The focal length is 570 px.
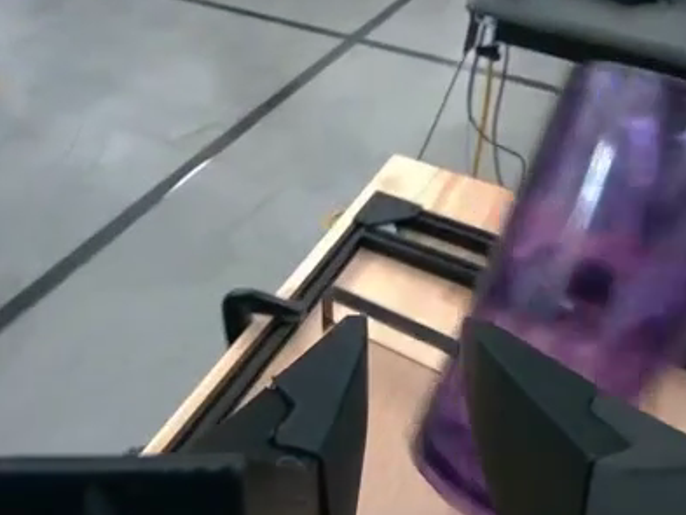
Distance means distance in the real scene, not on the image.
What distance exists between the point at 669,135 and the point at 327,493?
0.156 metres

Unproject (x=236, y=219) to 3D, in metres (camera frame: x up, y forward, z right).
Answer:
(0.129, 1.888, -0.351)

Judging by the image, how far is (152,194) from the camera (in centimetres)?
197.9

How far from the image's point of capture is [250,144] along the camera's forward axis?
219.7 cm

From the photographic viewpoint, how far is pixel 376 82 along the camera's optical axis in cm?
252.9

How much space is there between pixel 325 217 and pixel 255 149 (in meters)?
0.488

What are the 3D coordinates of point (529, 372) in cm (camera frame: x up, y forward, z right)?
(-1.6, 7.9, 2.6)

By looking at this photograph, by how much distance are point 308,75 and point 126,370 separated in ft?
5.344

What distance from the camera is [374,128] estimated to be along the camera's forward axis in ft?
7.467

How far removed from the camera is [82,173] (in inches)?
81.34

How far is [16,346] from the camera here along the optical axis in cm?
152.7

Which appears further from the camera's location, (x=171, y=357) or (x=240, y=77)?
(x=240, y=77)

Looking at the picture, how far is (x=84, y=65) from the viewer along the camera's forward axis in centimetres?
264.8

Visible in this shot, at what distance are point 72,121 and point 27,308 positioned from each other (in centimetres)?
100.0

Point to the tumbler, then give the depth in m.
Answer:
(622,273), 0.175 m

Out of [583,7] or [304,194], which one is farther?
[304,194]

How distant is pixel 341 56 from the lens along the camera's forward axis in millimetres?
2706

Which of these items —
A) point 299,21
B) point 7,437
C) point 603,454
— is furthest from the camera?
point 299,21
